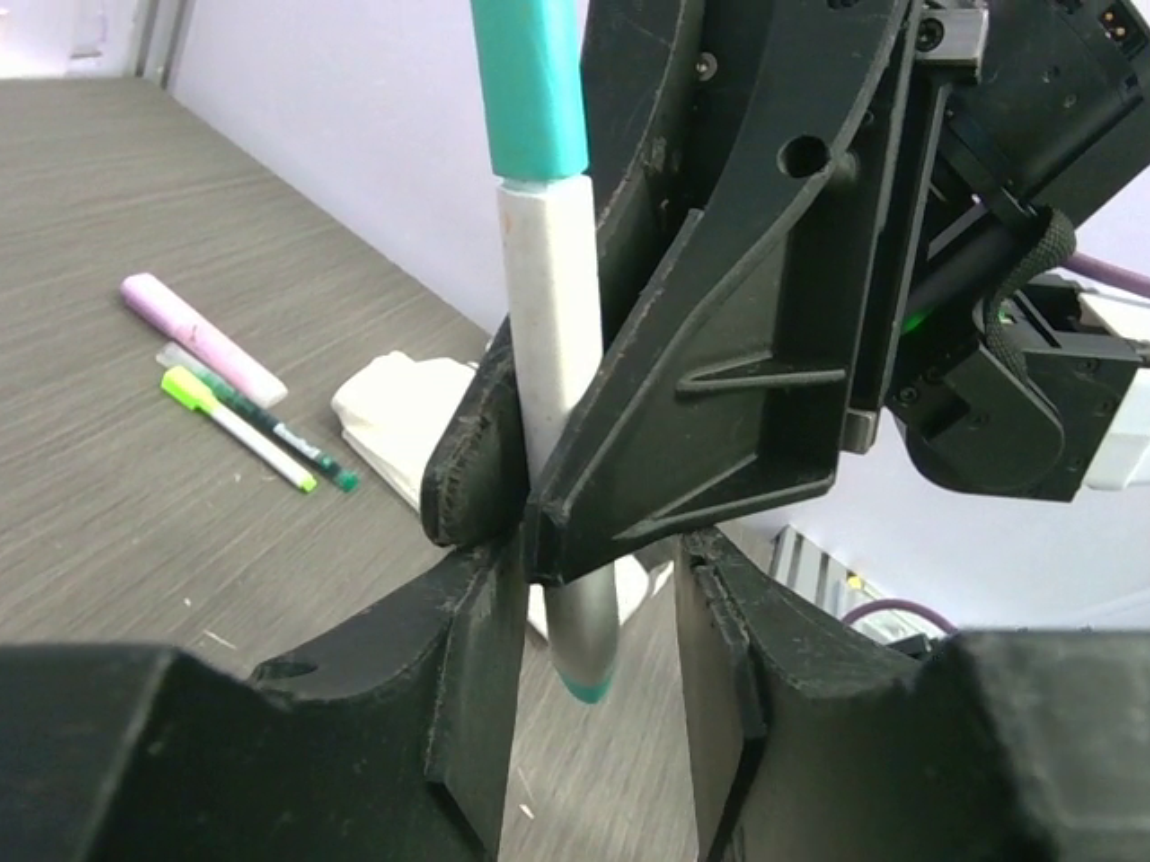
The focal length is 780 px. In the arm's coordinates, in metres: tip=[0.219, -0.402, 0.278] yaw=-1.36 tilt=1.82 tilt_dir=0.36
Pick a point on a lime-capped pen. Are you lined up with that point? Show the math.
Lime-capped pen: at (191, 394)
Where the gripper would land if it went straight down: (599, 528)
Gap right in the picture ≈ -0.147 m
Gap up in the picture ≈ 0.271 m
Picture right, in the arm's axes = (cos(yaw), sin(yaw)) = (cos(-1.36), sin(-1.36)) = (0.209, -0.978)
Picture up, in the arm's axes = (-sin(yaw), cos(yaw)) = (0.978, 0.209)
Move = gap right * picture right + gap up * picture up = -0.147 * (0.209, -0.978) + 0.271 * (0.978, 0.209) = (0.234, 0.200) m
Target = tip + move = (0.219, -0.402) + (0.234, 0.200) = (0.453, -0.202) m
Distance to move = sqrt(0.234^2 + 0.200^2) = 0.308 m
Lined up (within 0.02 m)? 0.308 >= 0.02, so no
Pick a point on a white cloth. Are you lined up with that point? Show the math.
White cloth: at (398, 399)
Where the gripper would land if it went straight down: (599, 528)
Gap right in the picture ≈ -0.040 m
Gap up in the picture ≈ 0.314 m
Picture right, in the arm's axes = (cos(yaw), sin(yaw)) = (cos(-1.36), sin(-1.36)) = (0.209, -0.978)
Picture up, in the arm's axes = (-sin(yaw), cos(yaw)) = (0.978, 0.209)
Move = gap right * picture right + gap up * picture up = -0.040 * (0.209, -0.978) + 0.314 * (0.978, 0.209) = (0.299, 0.105) m
Target = tip + move = (0.219, -0.402) + (0.299, 0.105) = (0.518, -0.297) m
Distance to move = sqrt(0.299^2 + 0.105^2) = 0.317 m
Lined up (within 0.02 m)? 0.317 >= 0.02, so no
